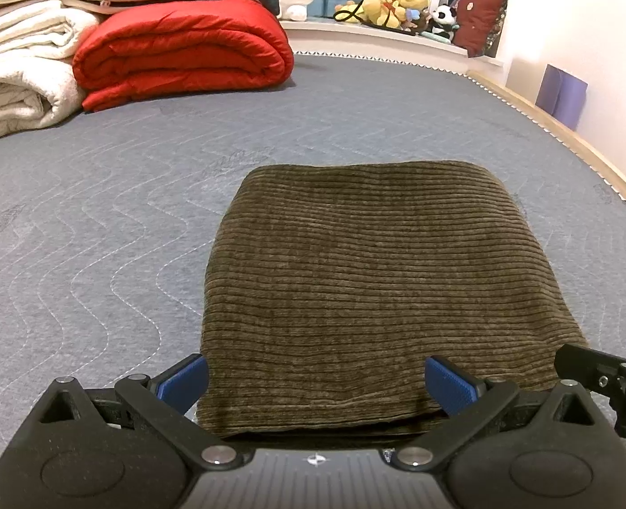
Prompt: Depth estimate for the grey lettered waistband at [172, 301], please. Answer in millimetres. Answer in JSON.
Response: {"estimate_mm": null}

